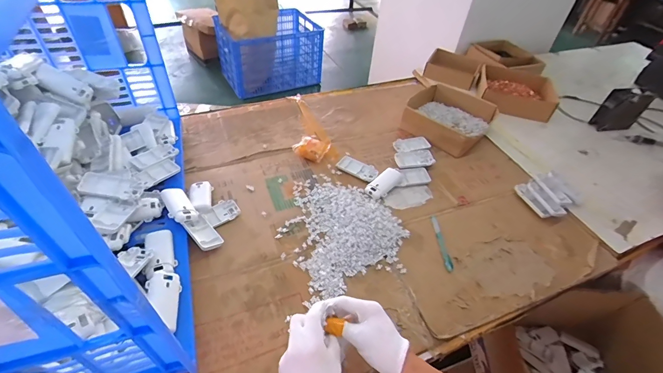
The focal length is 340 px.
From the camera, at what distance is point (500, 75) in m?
1.01

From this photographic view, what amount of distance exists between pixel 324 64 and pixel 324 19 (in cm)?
58.7

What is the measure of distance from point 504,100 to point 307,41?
1.40 metres

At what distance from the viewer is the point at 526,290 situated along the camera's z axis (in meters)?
0.61

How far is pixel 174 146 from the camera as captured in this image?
762mm

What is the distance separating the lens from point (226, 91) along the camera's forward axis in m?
2.09

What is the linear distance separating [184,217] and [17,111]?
13.19 inches

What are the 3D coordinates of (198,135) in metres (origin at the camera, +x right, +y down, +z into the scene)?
(-0.334, -0.128, 0.843)

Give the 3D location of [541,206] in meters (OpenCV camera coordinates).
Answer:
(0.449, 0.042, 0.716)

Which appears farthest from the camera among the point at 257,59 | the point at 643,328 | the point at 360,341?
the point at 257,59

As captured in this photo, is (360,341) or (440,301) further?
(440,301)

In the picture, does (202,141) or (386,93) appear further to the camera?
(386,93)

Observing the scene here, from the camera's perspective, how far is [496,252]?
2.159 ft

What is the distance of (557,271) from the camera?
0.64 metres

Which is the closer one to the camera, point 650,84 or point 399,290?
point 399,290

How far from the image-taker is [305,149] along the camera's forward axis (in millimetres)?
773

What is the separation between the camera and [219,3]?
1887 millimetres

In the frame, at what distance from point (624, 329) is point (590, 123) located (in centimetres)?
52.3

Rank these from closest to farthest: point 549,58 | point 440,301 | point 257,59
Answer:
1. point 440,301
2. point 549,58
3. point 257,59

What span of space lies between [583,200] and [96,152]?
1.01 m

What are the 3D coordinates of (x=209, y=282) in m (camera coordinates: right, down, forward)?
(-0.207, 0.162, 0.566)

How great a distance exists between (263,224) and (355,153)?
11.73 inches

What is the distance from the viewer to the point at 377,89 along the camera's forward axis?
1031 mm
